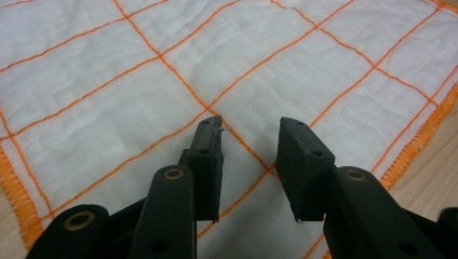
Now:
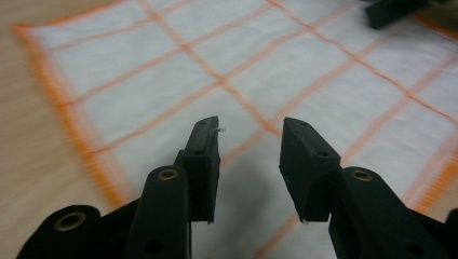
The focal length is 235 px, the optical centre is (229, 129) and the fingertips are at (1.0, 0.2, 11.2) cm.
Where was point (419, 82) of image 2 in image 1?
[387, 50]
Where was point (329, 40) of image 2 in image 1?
[287, 7]
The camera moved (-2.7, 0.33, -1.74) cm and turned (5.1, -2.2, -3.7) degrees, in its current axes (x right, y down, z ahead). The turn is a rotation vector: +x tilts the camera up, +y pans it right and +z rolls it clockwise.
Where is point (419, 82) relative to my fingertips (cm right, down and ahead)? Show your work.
Match in image 1: (387, 50)
Lens distortion: small, but there's too little parallax to triangulate reliably
Depth ≈ 17.1 cm
Right of the camera ≈ 14.0 cm
Down from the camera ≈ -3.5 cm
From the fingertips = (right, down, depth) - fingertips = (14.0, -3.5, 17.1) - (1.0, 0.2, 11.2) = (13.0, -3.7, 5.9) cm
If I closed now, would that point be between the fingertips? no
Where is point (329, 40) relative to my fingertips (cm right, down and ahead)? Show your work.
Match in image 1: (287, 7)
Lens distortion: small
Without the rotation = (287, 7) rotated by (-5.1, 2.2, 3.7) degrees = (301, 35)
Disparity in x = 301 - 329 = -28 px
Pixels from centre = 301 - 229 = 72 px
Depth = (focal length * move right - pixels from centre * move ahead) / disparity = (235 * (-2.7) - 72 * (-1.74)) / (-28) = (-634.5 - (-125.28)) / (-28) = -509.22 / (-28) = 18.2 cm
Right of the camera ≈ 7.9 cm
Down from the camera ≈ -7.0 cm
From the fingertips = (right, down, depth) - fingertips = (7.9, -7.0, 18.2) - (1.0, 0.2, 11.2) = (6.9, -7.2, 7.0) cm
If I closed now, would that point be between the fingertips? no
